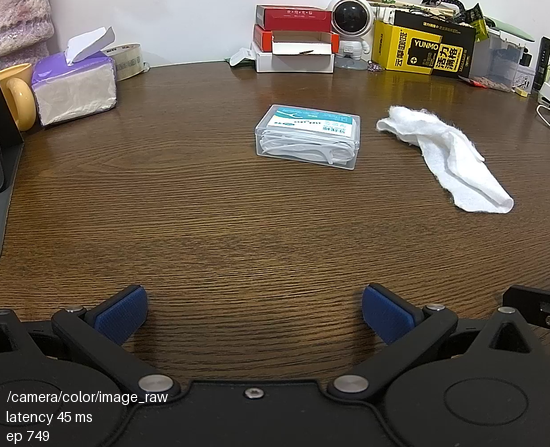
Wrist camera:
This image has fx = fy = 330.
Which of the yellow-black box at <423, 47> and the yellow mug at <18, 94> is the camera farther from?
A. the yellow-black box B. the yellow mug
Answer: A. the yellow-black box
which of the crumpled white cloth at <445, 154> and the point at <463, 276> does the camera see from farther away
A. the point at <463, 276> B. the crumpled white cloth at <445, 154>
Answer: B. the crumpled white cloth at <445, 154>
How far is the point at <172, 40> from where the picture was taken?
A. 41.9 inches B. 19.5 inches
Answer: B. 19.5 inches
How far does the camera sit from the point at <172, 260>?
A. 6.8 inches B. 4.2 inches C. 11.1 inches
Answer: A. 6.8 inches
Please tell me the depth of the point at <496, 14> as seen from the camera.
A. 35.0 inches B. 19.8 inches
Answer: B. 19.8 inches
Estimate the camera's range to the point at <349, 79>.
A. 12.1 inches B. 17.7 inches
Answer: B. 17.7 inches
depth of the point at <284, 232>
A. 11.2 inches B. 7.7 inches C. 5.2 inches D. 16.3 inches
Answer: B. 7.7 inches
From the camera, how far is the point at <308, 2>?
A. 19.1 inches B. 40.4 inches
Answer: A. 19.1 inches
